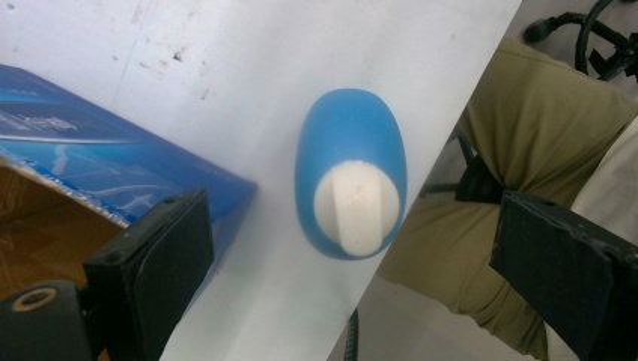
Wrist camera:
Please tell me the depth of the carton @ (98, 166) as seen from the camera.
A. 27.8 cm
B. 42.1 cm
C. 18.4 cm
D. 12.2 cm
C
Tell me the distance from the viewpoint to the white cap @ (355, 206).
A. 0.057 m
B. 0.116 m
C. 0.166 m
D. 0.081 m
B
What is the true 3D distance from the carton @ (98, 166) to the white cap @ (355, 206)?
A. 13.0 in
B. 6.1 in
B
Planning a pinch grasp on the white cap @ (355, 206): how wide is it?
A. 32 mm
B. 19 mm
A
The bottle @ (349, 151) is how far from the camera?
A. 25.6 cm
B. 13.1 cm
B
